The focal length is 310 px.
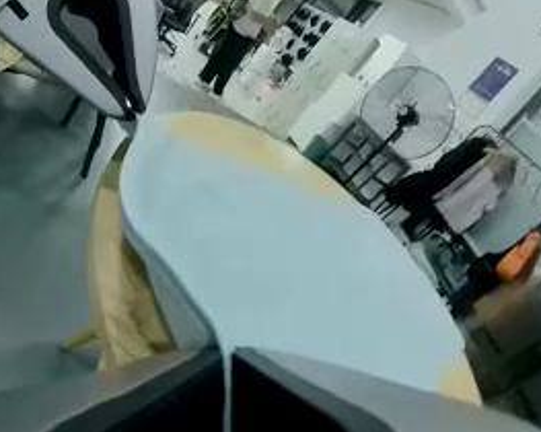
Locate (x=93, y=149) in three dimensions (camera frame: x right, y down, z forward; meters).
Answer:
(-0.710, -0.268, 1.105)

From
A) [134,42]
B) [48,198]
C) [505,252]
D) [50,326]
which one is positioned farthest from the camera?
[505,252]

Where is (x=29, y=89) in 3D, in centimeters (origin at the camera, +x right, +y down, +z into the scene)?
(-125.3, -66.2, 125.9)

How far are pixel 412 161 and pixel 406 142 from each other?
367 millimetres

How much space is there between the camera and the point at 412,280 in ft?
1.675

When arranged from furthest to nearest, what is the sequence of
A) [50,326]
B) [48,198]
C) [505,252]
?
1. [505,252]
2. [48,198]
3. [50,326]

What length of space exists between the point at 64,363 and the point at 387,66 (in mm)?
3694

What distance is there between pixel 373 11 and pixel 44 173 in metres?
5.209

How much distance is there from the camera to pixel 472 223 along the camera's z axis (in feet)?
8.438

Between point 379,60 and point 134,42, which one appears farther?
point 379,60

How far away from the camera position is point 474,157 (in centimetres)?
241.9

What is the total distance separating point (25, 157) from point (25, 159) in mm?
11

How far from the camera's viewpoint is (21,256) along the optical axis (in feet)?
2.539

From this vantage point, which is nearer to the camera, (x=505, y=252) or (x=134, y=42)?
(x=134, y=42)

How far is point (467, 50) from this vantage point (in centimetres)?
278.6

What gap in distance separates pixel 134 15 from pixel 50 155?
127.5 cm

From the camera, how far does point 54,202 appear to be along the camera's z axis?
974 millimetres

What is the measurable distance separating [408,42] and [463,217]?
7.422 ft

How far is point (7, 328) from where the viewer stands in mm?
627

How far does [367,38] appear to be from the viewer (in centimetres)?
333.6

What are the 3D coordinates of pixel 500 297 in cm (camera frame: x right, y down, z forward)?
(205.4, 73.2, 244.1)

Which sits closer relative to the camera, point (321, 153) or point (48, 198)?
point (48, 198)

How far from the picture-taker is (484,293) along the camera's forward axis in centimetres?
256.2
